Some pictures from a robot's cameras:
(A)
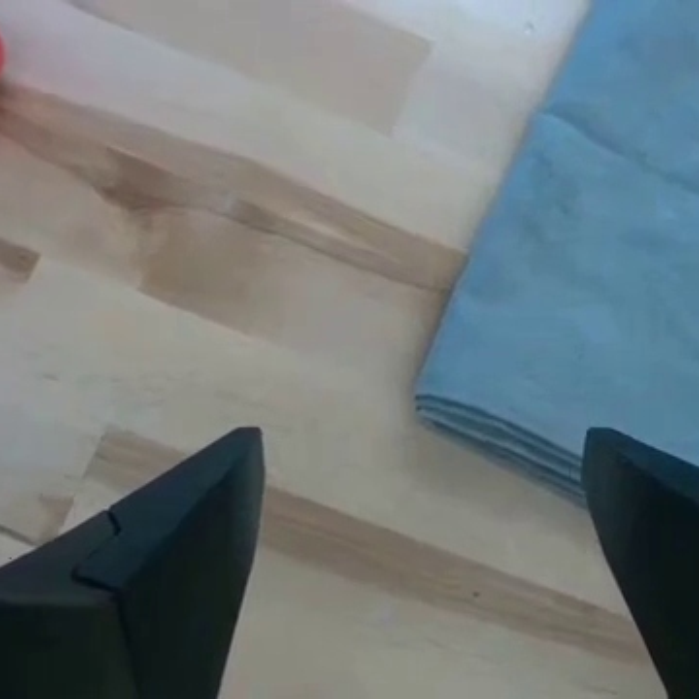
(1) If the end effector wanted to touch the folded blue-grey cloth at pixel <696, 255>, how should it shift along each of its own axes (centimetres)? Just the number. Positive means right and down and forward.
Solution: [10.5, -0.5, 13.7]
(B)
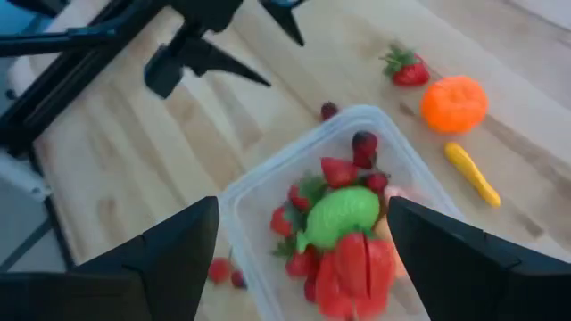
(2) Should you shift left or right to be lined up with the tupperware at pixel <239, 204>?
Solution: left
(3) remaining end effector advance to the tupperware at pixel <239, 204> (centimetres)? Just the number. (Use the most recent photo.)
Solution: 19.3
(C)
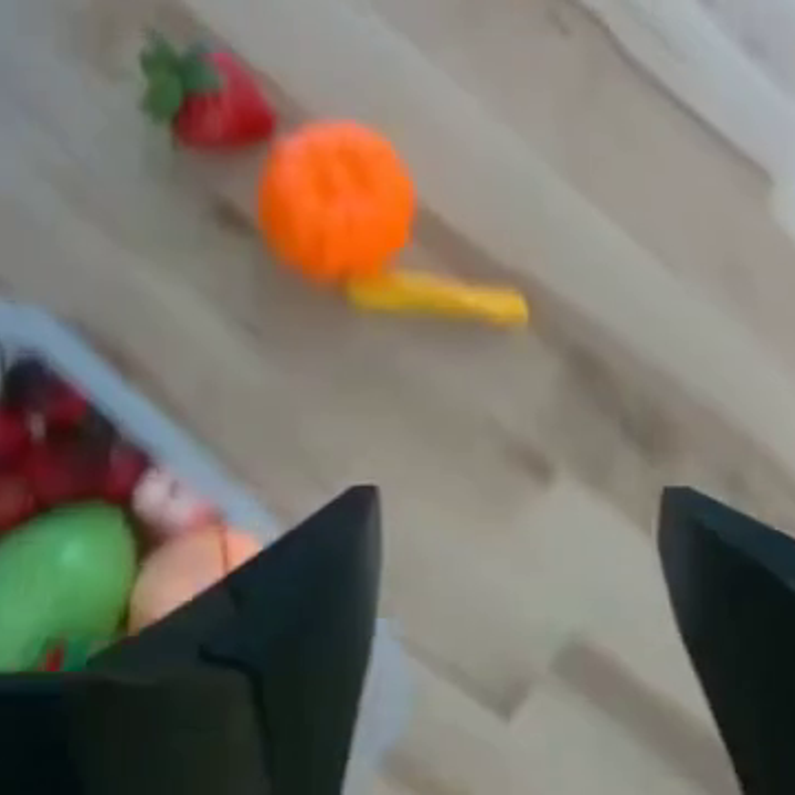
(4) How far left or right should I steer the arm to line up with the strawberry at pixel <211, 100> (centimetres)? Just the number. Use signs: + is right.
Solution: -9.7
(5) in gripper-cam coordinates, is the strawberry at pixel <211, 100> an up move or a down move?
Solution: up
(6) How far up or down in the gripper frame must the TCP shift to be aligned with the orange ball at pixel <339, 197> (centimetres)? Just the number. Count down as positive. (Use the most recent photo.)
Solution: -3.4
